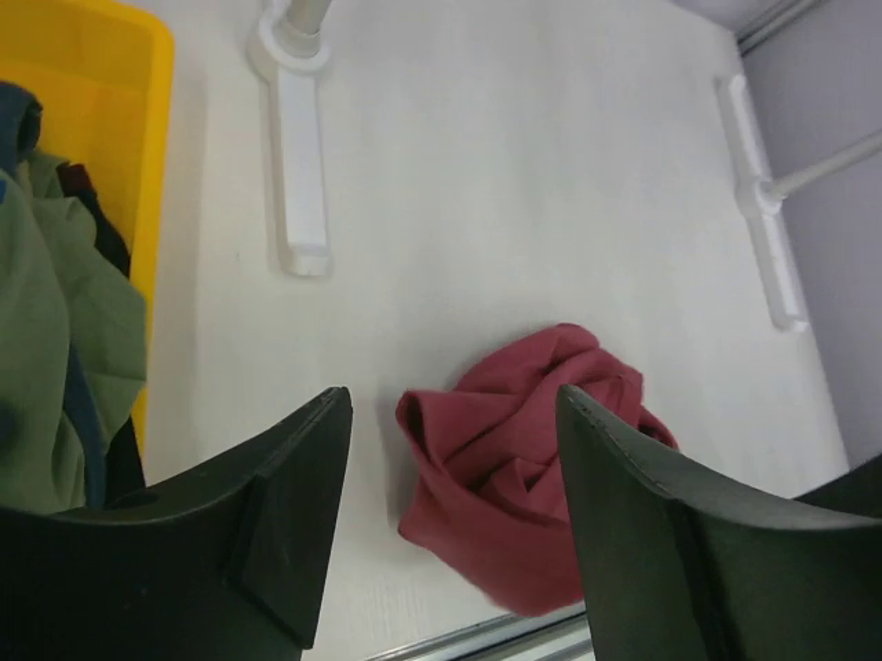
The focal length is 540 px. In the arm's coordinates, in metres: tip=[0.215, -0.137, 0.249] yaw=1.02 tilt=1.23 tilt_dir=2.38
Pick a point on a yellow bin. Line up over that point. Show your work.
Yellow bin: pixel (93, 58)
Where the gripper would land: (269, 455)
Gap right in the image ≈ -0.135 m
Gap up in the image ≈ 0.233 m
Image right, in the arm's axes = (cos(yaw), sin(yaw)) = (cos(1.02), sin(1.02)) = (0.523, 0.852)
Image up, in the arm's axes = (-sin(yaw), cos(yaw)) = (-0.852, 0.523)
Move = gap right · image right + gap up · image up = -0.135 · (0.523, 0.852) + 0.233 · (-0.852, 0.523) = (-0.269, 0.007) m
Goal = tip + move = (0.215, -0.137) + (-0.269, 0.007) = (-0.054, -0.130) m
Length of the move = √((-0.269)² + 0.007²) = 0.269 m
Lined up before the move (within 0.02 m)? 0.269 ≥ 0.02, so no
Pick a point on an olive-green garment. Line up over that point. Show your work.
Olive-green garment: pixel (62, 295)
Where the gripper would land: (269, 455)
Gap right in the image ≈ -0.113 m
Gap up in the image ≈ 0.056 m
Image right, in the arm's axes = (cos(yaw), sin(yaw)) = (cos(1.02), sin(1.02)) = (0.523, 0.852)
Image up, in the arm's axes = (-sin(yaw), cos(yaw)) = (-0.852, 0.523)
Move = gap right · image right + gap up · image up = -0.113 · (0.523, 0.852) + 0.056 · (-0.852, 0.523) = (-0.107, -0.067) m
Goal = tip + move = (0.215, -0.137) + (-0.107, -0.067) = (0.108, -0.204) m
Length of the move = √((-0.107)² + (-0.067)²) = 0.126 m
Lined up before the move (within 0.02 m)? 0.126 ≥ 0.02, so no
